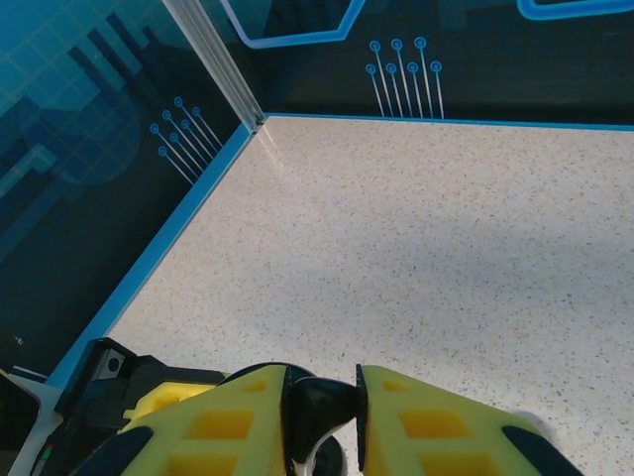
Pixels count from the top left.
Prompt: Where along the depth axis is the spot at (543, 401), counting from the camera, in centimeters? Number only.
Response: 36.6

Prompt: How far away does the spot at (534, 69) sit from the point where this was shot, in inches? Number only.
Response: 20.4

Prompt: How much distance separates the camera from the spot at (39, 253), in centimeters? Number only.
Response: 60.3

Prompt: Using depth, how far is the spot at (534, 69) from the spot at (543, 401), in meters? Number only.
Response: 0.419

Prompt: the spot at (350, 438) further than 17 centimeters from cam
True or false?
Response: true

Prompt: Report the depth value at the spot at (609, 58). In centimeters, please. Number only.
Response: 46.4

